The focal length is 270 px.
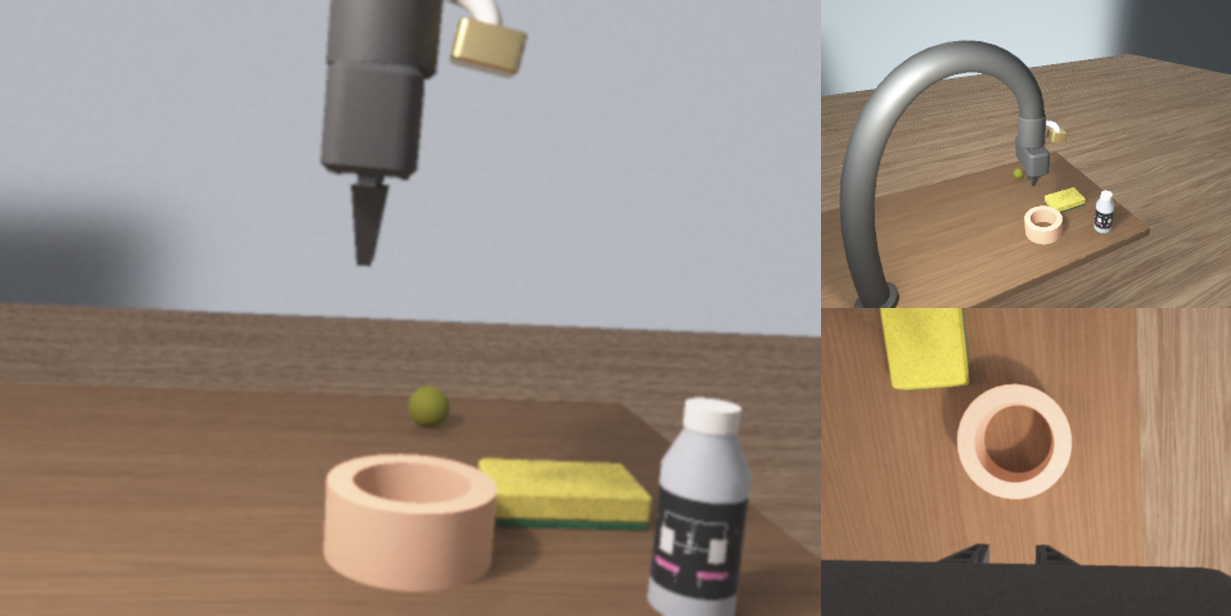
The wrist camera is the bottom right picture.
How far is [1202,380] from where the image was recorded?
86.2 cm

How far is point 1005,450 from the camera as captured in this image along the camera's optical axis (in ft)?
0.999

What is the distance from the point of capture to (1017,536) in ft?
1.052

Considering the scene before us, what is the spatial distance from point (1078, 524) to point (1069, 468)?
0.222 feet

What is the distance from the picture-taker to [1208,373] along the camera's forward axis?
2.815 feet

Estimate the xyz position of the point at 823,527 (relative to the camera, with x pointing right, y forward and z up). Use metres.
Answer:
(-0.245, 0.329, -0.080)

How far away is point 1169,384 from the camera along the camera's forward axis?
0.868m

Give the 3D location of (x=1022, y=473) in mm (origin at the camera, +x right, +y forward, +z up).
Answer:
(-4, 299, -14)

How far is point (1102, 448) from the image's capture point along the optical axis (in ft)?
0.983

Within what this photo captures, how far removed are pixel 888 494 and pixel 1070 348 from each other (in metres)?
0.264

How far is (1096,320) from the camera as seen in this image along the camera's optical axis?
279 millimetres

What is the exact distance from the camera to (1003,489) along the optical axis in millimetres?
262

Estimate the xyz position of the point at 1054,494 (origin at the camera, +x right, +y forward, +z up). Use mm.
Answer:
(34, 310, -38)

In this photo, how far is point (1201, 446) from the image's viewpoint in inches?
35.28

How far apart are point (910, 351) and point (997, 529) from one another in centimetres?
21.0
